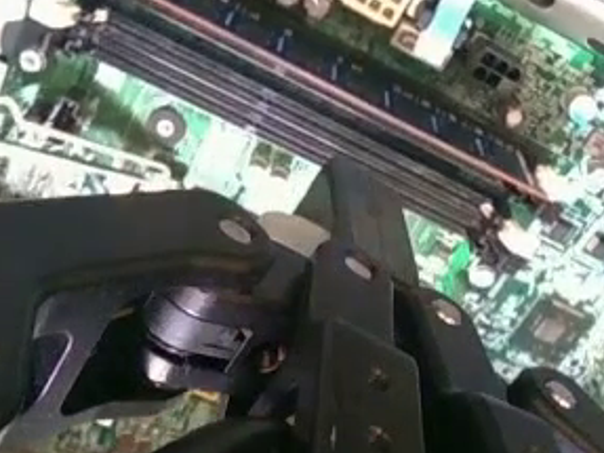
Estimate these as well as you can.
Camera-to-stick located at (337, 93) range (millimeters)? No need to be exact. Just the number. 221
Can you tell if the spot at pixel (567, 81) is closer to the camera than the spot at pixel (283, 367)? No
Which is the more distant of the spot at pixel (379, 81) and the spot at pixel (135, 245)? spot at pixel (379, 81)
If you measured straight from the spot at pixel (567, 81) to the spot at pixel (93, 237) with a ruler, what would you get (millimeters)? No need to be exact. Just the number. 187
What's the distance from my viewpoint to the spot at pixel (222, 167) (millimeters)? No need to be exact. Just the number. 263
